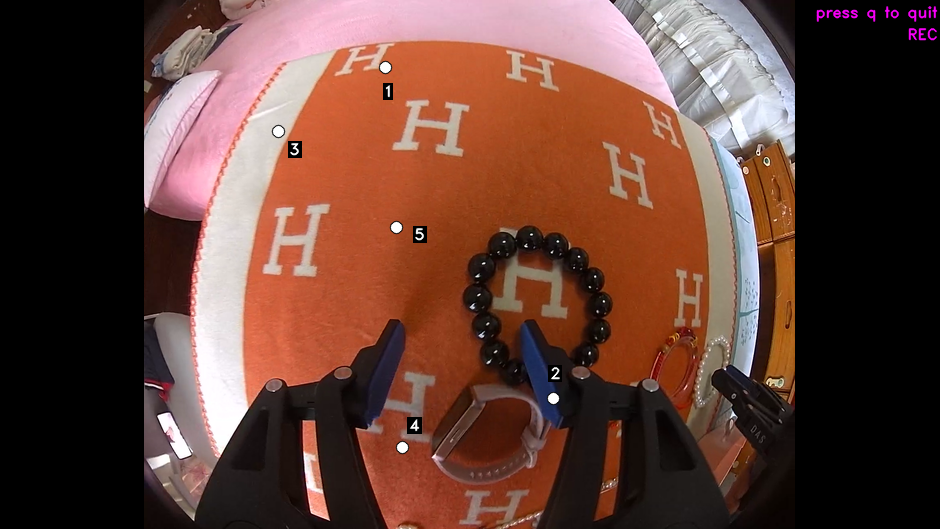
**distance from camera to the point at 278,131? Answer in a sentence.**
The range from the camera to the point at 278,131 is 12.9 cm.

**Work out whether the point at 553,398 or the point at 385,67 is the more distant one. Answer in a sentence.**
For the point at 553,398 versus the point at 385,67, the deeper object is the point at 385,67.

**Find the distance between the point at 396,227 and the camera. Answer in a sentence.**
From where the picture was taken, the point at 396,227 is about 12.7 cm away.

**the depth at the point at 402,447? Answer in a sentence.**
The point at 402,447 has a depth from the camera of 10.6 cm.

